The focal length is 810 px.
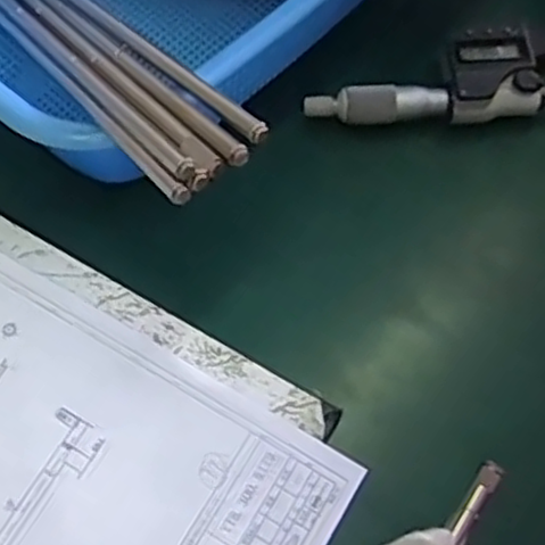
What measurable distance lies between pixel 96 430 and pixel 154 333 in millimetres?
50

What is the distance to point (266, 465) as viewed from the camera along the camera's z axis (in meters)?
0.328

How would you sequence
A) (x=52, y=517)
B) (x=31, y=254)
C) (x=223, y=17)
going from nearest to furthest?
(x=52, y=517), (x=31, y=254), (x=223, y=17)

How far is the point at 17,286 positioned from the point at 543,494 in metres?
0.299

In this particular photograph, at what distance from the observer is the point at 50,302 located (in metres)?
0.358

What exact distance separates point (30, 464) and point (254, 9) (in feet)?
0.819

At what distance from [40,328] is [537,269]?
259 millimetres

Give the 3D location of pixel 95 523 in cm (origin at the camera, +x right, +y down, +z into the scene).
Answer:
(-7.1, 10.0, 31.9)

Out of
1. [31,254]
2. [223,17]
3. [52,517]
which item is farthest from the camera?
[223,17]

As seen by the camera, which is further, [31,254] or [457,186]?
[457,186]

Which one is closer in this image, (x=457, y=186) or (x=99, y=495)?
(x=99, y=495)

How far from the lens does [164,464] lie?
1.079 ft

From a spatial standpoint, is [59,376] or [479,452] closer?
[59,376]

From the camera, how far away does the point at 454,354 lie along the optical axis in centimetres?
45.7

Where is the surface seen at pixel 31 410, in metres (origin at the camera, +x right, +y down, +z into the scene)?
(-0.102, 0.058, 0.339)

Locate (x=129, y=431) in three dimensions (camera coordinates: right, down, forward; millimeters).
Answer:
(-60, 67, 335)

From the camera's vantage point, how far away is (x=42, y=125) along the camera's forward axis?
0.325 metres

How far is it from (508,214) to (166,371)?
0.205 m

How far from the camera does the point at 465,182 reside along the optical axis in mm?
431

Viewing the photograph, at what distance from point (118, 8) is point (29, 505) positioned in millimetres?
260

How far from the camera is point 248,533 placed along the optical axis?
0.318 m

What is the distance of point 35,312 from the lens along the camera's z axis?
0.356m

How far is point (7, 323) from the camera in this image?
0.354m
